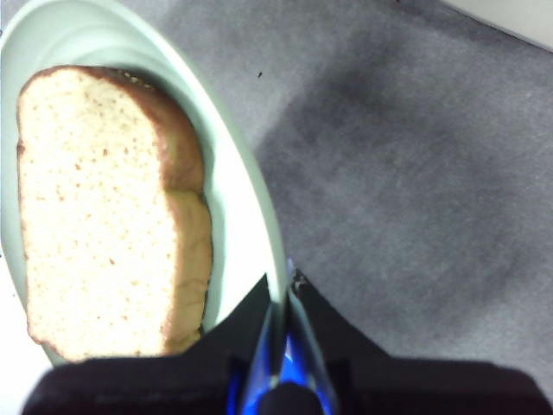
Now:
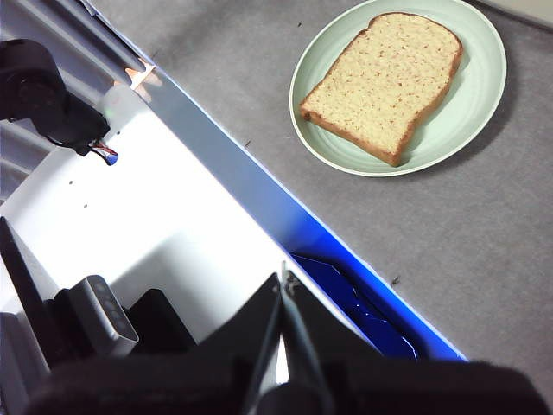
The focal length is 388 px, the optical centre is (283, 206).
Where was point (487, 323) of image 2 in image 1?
out of view
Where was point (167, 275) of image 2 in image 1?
out of view
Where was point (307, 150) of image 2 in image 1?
hidden
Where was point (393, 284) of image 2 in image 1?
out of view
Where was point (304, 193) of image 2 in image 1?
hidden
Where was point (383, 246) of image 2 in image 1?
out of view
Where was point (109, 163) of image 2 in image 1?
hidden
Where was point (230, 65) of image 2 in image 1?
hidden
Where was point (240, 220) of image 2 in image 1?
hidden
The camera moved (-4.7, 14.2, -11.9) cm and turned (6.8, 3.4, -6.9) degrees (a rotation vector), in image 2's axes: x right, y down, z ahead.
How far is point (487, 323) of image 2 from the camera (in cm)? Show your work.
Same point in image 1: out of view, so can't triangulate
Depth by eye ≈ 30.2 cm
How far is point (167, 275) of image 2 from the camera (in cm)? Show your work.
Same point in image 1: out of view, so can't triangulate
Depth by eye ≈ 42.0 cm
